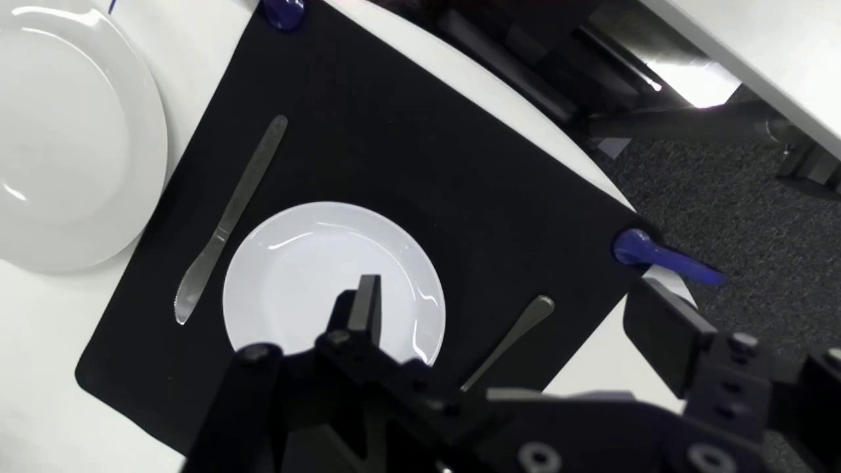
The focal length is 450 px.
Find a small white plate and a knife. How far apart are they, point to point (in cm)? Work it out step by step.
Small white plate: at (282, 283), depth: about 39.1 cm
Knife: at (229, 221), depth: about 38.9 cm
Offset across the image: about 7.1 cm
Depth offset = 39.1 - 38.9 = 0.2 cm
Total distance = sqrt(offset across the image^2 + depth offset^2) = sqrt(7.1^2 + 0.2^2) = 7.1 cm
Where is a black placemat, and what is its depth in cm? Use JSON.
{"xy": [420, 151], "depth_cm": 36.1}
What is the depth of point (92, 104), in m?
0.376
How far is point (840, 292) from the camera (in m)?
1.082
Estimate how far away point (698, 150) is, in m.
1.042
